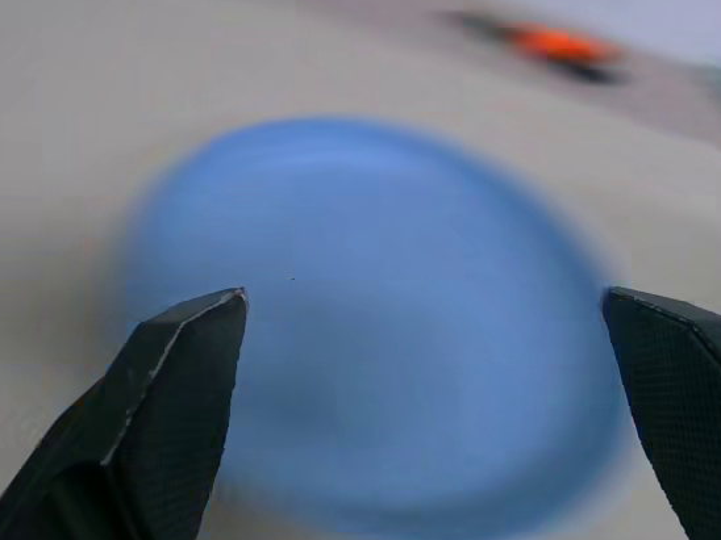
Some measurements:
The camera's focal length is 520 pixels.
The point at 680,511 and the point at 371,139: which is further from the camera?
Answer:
the point at 371,139
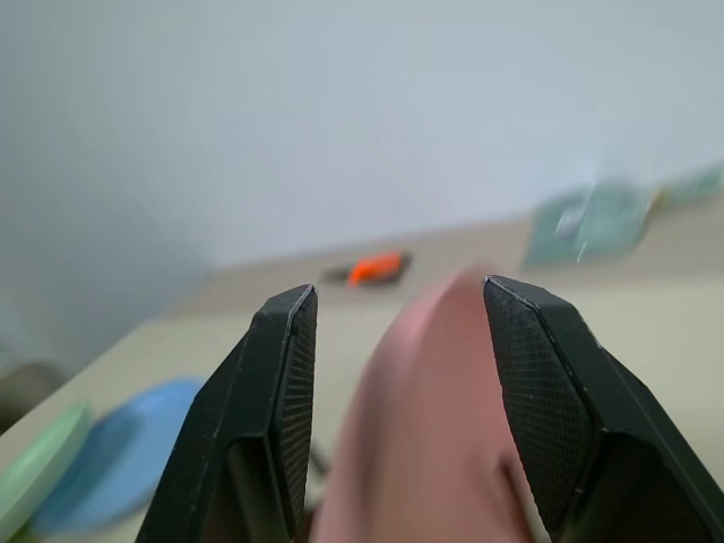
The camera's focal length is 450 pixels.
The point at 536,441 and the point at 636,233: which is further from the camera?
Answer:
the point at 636,233
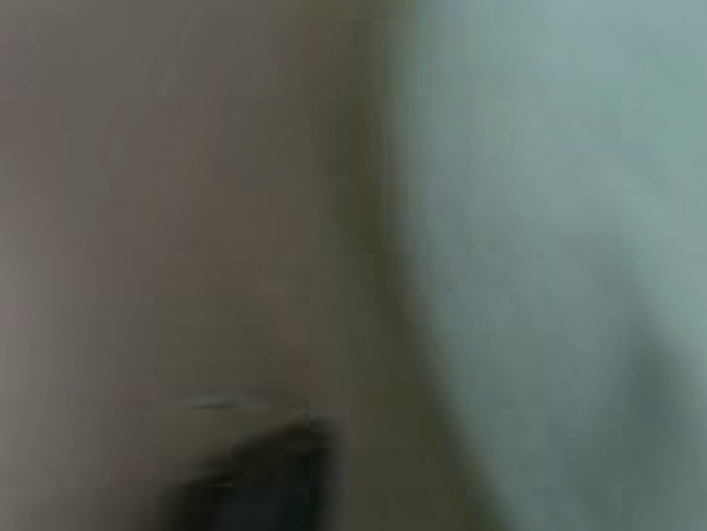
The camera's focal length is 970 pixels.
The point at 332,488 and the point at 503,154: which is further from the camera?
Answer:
the point at 503,154
